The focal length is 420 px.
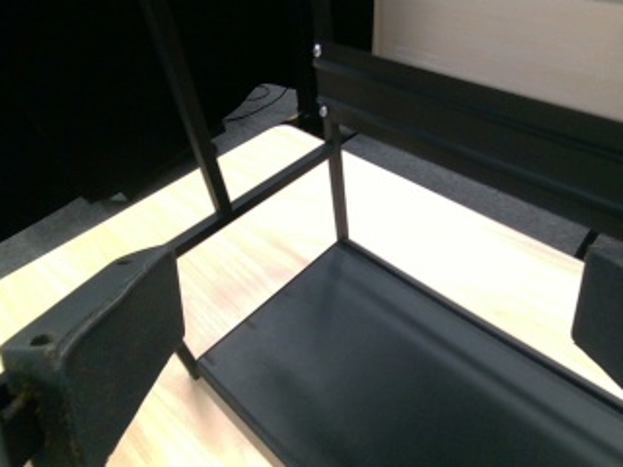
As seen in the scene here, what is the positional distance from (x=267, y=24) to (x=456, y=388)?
1.71 meters

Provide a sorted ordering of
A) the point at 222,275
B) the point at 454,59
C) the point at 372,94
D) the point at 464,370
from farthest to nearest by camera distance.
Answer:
the point at 454,59 → the point at 222,275 → the point at 464,370 → the point at 372,94

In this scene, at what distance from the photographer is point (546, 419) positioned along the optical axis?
29.2 centimetres

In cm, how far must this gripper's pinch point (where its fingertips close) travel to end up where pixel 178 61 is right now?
15.6

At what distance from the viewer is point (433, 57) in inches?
63.40

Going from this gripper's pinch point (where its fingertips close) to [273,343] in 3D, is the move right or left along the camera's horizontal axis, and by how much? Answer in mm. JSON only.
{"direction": "left", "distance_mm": 47}

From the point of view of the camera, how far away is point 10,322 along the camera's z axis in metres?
0.43

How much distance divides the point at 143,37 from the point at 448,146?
48.13 inches

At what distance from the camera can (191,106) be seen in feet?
0.75

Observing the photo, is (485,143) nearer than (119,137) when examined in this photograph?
Yes

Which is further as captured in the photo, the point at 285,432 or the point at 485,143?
the point at 285,432

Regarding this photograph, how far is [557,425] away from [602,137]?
209 mm

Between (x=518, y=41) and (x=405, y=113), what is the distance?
4.449 feet

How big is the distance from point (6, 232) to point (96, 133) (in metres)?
0.37

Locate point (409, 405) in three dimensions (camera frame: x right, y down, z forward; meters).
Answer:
(0.074, 0.128, 0.311)

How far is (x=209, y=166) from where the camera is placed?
0.860 feet

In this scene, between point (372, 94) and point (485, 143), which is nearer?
point (485, 143)

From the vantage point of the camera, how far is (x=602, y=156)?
0.639 ft

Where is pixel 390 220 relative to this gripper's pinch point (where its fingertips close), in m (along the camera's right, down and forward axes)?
(0.073, -0.020, 0.357)

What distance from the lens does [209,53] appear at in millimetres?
1573

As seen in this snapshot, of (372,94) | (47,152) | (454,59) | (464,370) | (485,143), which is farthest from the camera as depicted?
(454,59)

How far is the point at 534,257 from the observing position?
0.41 m

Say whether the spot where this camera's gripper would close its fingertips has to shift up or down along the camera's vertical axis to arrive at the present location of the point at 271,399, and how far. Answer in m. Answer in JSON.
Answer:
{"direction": "down", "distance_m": 0.120}

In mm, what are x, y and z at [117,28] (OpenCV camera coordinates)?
(-519, -553, 1165)

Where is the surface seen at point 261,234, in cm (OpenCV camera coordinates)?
(-5.4, 0.1, 47.3)

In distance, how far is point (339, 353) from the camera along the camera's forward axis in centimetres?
34.7

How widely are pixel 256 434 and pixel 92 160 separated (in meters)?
1.21
